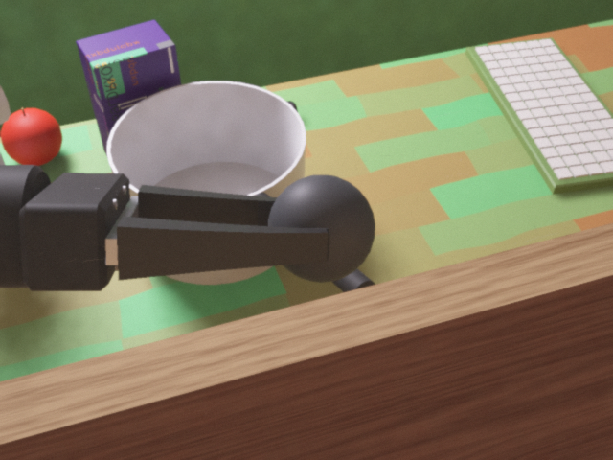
How far are the keyboard seen at column 550, row 111 and the spot at column 196, row 117 from each other? 44.4 cm
The spot at column 507, row 57: more than 190 cm from the lens or not? Yes or no? No
I'm checking: the spot at column 171, row 64 further than 100 cm from the camera? Yes or no? No
